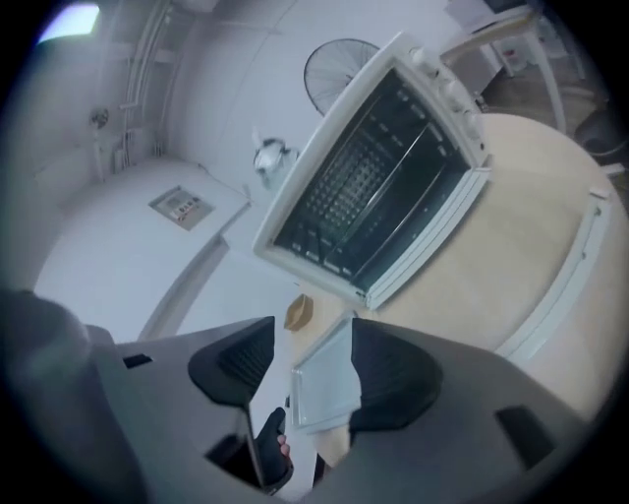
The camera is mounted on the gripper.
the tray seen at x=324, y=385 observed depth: 28.1 cm
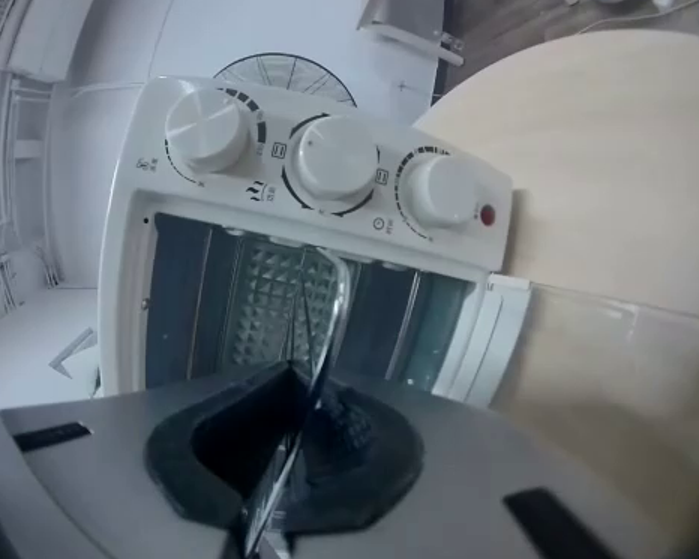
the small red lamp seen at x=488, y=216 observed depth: 14.0 cm
